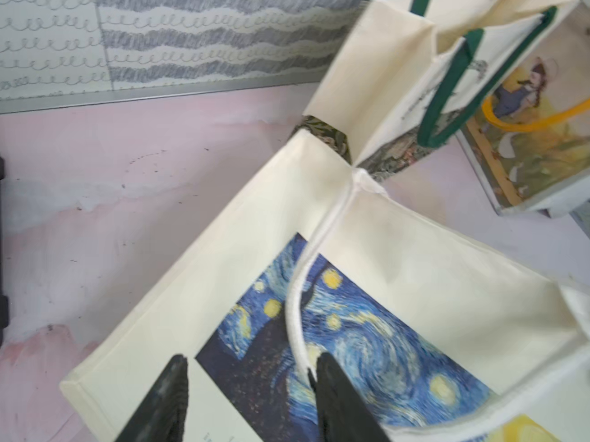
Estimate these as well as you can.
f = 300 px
tool tip to the canvas bag at pixel [434, 44]	280 mm.
